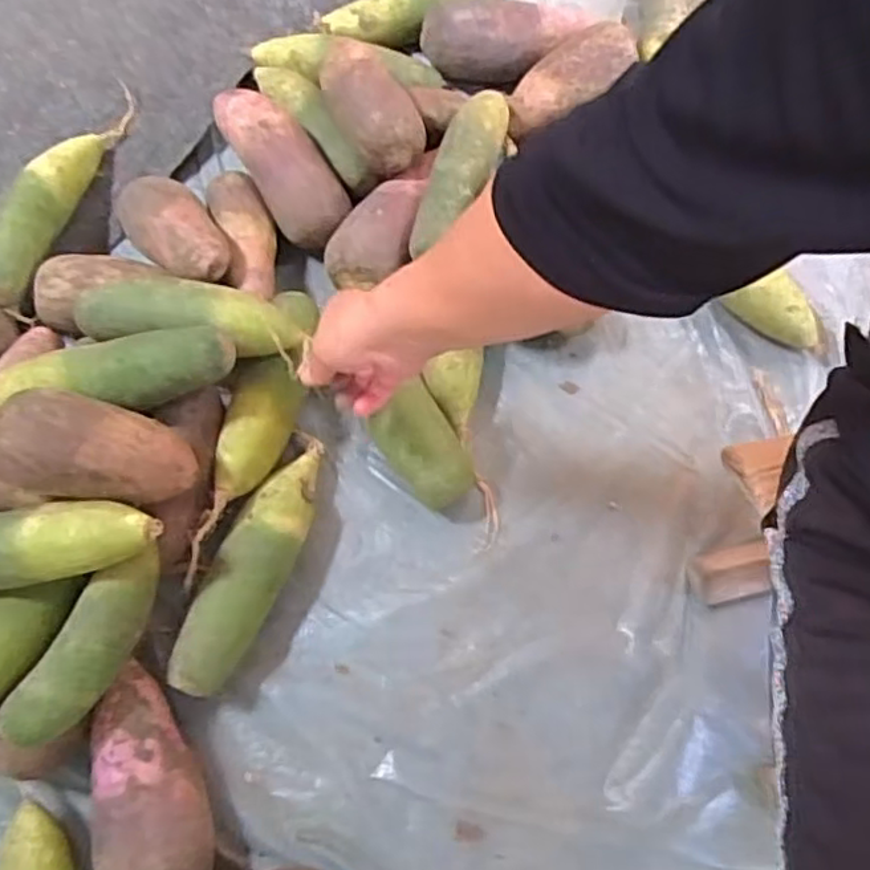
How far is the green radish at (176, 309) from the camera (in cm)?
63.9
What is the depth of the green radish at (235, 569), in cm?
63.3
